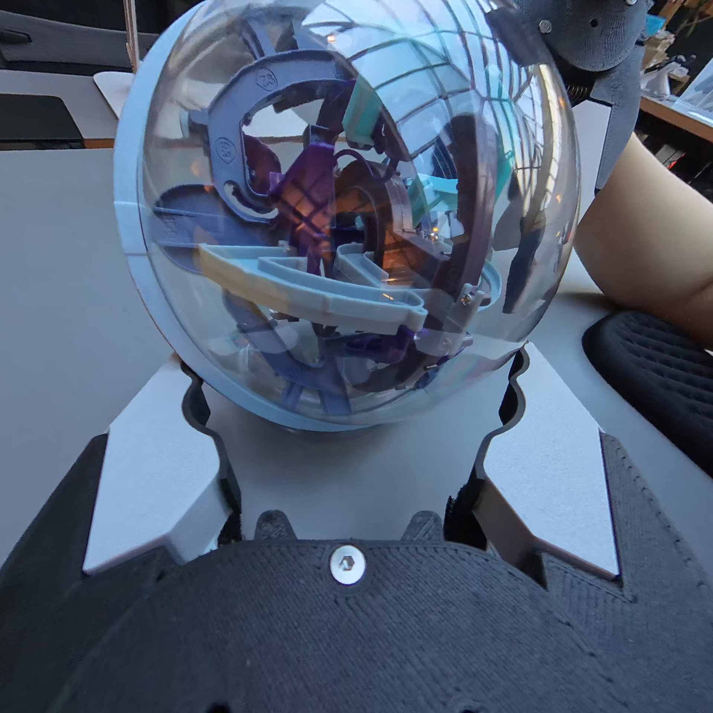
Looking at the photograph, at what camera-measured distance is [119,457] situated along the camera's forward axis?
7.3 cm

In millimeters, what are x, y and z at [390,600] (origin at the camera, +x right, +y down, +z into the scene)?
(5, 38, 46)

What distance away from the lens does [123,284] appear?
0.653 feet

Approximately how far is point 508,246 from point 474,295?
1.6cm

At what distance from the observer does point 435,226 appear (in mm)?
74

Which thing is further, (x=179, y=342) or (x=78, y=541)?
(x=179, y=342)

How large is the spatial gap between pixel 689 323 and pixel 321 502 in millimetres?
383

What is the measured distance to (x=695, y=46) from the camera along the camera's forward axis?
464.3cm

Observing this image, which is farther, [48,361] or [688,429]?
[688,429]

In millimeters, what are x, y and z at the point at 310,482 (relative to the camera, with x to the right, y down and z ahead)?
(-24, 66, 156)

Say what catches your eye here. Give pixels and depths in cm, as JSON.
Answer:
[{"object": "tilted maze ball", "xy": [347, 216], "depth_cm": 8.0}, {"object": "bench", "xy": [57, 289], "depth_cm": 18.5}]

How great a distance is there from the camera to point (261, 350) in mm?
91

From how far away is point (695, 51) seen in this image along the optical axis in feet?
15.180

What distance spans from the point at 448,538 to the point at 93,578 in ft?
0.492

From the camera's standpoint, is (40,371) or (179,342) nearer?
(179,342)

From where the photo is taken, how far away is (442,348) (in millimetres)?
84

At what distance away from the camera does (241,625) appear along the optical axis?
4.4cm

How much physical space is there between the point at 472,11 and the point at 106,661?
143 mm
